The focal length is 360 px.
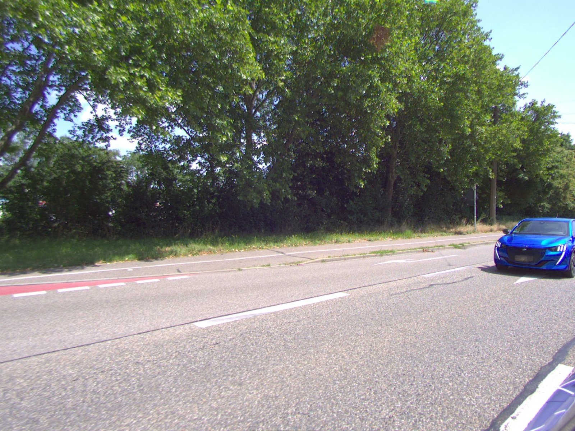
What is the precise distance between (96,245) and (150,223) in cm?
446

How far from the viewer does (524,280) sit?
8103 millimetres

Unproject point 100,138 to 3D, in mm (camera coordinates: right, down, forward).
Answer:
(-11283, -4484, 21290)

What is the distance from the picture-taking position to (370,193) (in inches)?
993

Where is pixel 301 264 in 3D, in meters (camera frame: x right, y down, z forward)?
(0.43, 1.41, 10.76)

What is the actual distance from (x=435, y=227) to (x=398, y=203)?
154 inches

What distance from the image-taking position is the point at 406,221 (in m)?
26.6

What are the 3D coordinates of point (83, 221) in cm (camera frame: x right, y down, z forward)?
(-934, 28, 1624)

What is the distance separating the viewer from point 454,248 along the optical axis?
16598 mm

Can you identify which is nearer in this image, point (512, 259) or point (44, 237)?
point (512, 259)

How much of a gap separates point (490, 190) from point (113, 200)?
101 feet

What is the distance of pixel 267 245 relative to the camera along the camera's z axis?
1389 cm

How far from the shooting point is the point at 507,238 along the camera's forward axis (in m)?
9.68

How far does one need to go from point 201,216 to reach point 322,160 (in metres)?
12.0

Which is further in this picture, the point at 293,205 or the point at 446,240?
the point at 293,205

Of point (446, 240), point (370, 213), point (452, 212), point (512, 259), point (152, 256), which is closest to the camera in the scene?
point (512, 259)

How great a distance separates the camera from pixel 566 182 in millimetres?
40882

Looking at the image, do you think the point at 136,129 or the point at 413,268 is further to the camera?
the point at 136,129

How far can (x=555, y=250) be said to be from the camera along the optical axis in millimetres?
8761

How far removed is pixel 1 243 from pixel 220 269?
9.65 metres

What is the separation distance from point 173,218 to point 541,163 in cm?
3086

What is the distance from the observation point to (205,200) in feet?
59.0

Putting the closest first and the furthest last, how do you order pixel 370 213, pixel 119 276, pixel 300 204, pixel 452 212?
pixel 119 276
pixel 300 204
pixel 370 213
pixel 452 212
